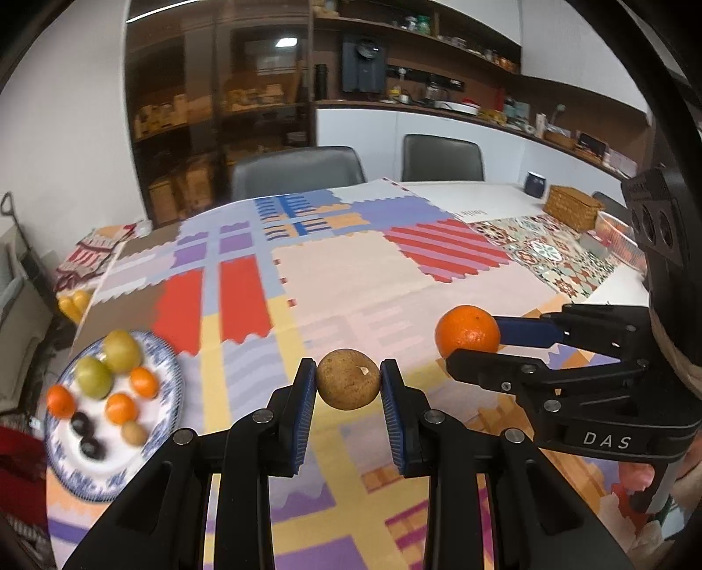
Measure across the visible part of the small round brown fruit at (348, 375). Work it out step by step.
Physical size ≈ 2.8 cm
Endpoints: (348, 348), (348, 411)
Size in pixels = 411 − 348 = 63 px
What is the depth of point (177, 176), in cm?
100.1
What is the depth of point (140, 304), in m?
0.310
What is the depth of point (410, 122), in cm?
107.8
